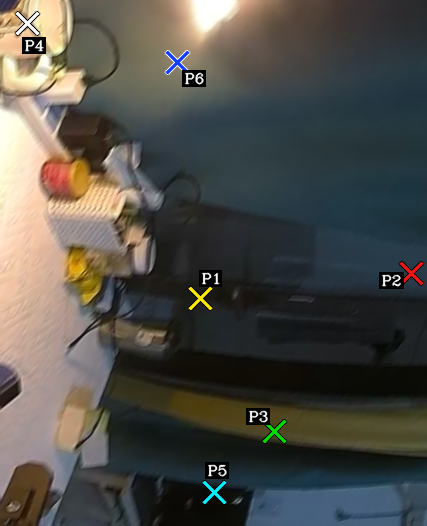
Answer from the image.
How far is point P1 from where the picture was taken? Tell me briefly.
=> Maybe 991 millimeters.
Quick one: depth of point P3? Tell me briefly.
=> Estimated at 1179 millimeters.
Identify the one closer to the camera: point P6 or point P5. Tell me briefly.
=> Point P6 is closer to the camera.
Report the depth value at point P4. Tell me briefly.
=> 386 millimeters from the camera.
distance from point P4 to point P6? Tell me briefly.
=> They're about 194 millimeters apart.
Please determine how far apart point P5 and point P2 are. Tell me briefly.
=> Estimated: 1571 millimeters.
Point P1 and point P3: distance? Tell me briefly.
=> About 516 millimeters.
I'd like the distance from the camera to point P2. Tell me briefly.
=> 839 millimeters.
